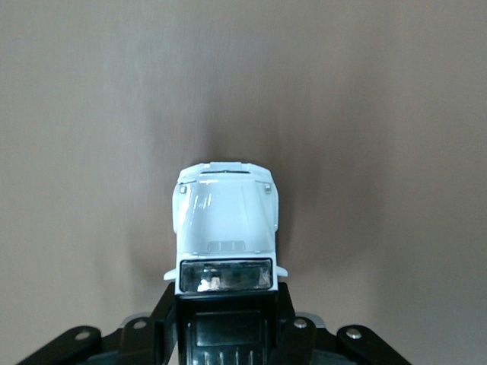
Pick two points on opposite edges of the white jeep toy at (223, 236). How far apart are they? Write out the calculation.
Physical span ~ 5.7 cm
Edge pixels: (221, 162), (226, 290)
Span in pixels = sqrt((226 - 221)**2 + (290 - 162)**2) = 128 px
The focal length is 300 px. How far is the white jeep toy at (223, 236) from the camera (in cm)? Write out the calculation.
Distance = focal length * physical span / span in pixels = 300 * 5.7 / 128 = 13.4 cm
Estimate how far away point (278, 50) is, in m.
0.151
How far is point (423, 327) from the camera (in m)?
0.184
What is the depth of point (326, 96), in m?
0.156
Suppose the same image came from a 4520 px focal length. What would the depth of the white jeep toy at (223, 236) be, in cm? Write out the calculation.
Distance = focal length * physical span / span in pixels = 4520 * 5.7 / 128 = 201.3 cm
